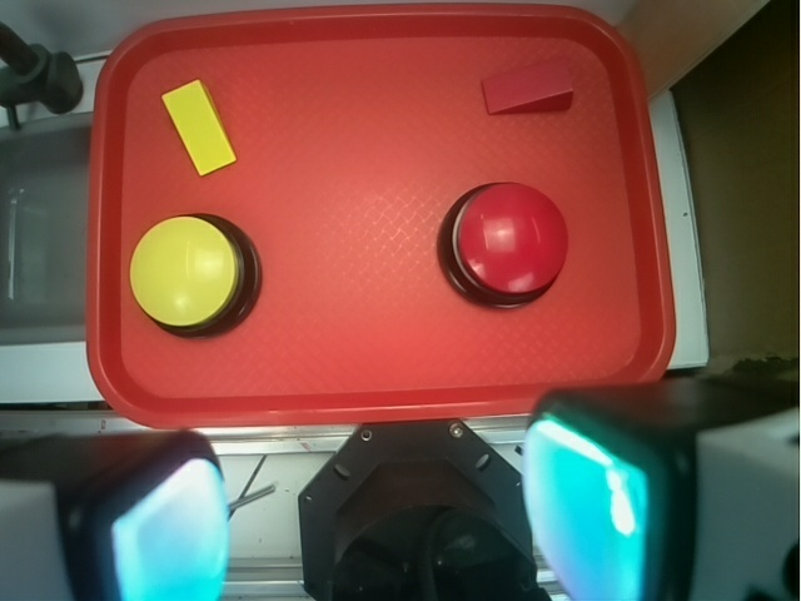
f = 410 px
the red wedge length estimate: 6.4 cm
the red button depth from viewpoint: 27.2 cm
viewer distance to the tray: 29.5 cm
distance between the tray at column 364, row 376 and the red wedge at column 528, row 90: 24.5 cm
